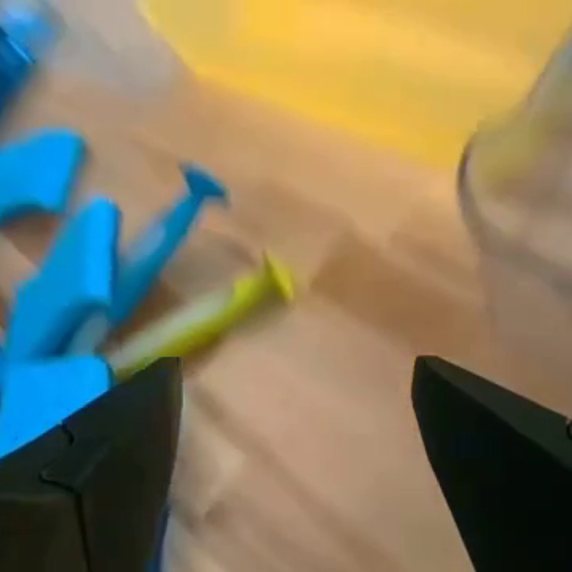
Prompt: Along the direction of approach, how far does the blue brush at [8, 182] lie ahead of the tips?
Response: about 27.7cm

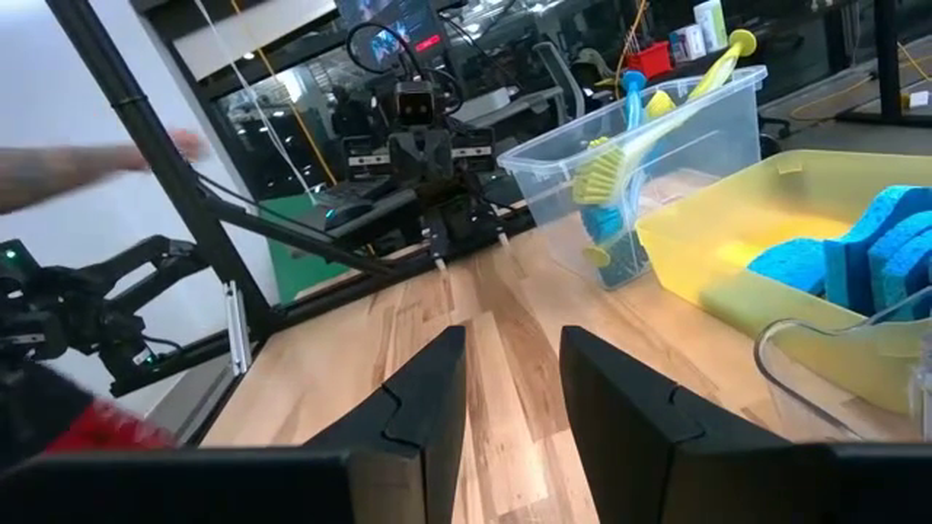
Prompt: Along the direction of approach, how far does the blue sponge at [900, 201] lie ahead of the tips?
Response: about 18.5cm

